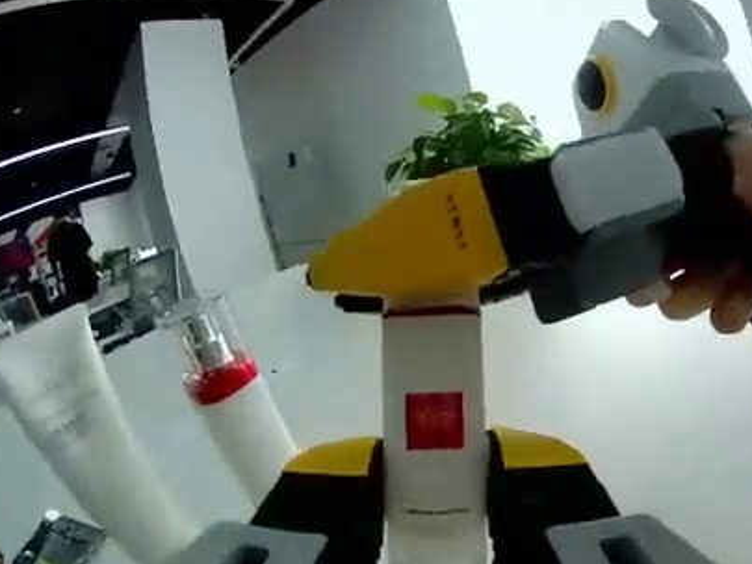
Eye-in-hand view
Prompt: What's the actual width across the red label at (435, 429)?
Response: roughly 0.015m

Prompt: Which one is less deep in the scene, the red-collared bottle at (223, 401) or the red label at (435, 429)?
Response: the red label

